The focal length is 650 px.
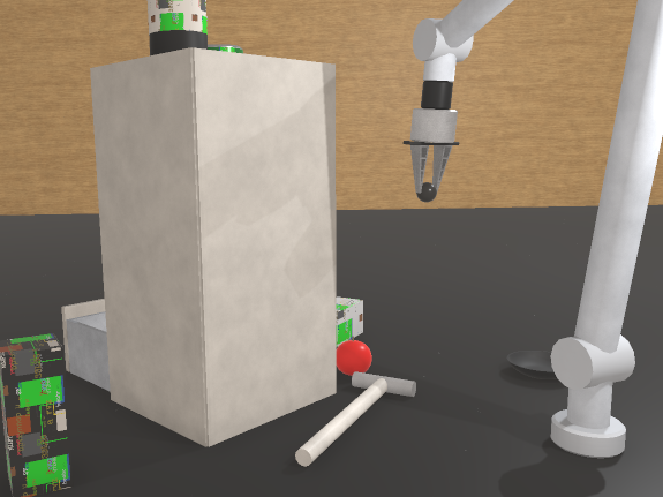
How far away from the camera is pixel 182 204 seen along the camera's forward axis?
0.894 metres

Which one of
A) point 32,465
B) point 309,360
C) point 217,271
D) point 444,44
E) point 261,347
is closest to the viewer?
point 32,465

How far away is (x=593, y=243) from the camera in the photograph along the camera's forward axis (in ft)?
2.969

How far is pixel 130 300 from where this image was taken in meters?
1.013

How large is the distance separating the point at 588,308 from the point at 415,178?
0.433 m

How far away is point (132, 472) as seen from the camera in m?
0.849

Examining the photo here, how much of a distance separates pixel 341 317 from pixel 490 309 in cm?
51.0

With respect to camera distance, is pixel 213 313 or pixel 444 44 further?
pixel 444 44

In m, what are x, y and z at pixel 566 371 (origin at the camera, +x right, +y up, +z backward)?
(0.325, -0.172, -0.940)

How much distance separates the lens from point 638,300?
1856mm

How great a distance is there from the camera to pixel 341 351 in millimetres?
1216

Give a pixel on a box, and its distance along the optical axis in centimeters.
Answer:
(35, 415), 77.0 centimeters

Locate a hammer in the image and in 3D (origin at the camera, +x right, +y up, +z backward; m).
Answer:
[353, 412], at (0.033, -0.253, -1.010)

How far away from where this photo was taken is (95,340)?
3.707 ft

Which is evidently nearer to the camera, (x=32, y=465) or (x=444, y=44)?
(x=32, y=465)

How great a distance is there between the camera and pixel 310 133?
1031 millimetres

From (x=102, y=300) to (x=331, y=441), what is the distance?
0.584 m

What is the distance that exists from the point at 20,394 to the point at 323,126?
1.977 feet

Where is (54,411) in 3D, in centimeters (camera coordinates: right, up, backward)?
(-34.7, -20.4, -78.2)
